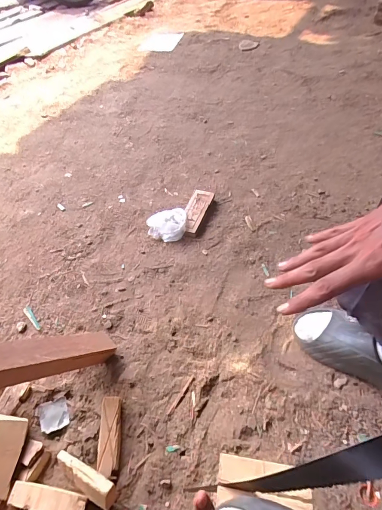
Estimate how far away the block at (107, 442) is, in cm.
61.5
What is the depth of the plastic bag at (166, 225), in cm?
93.0
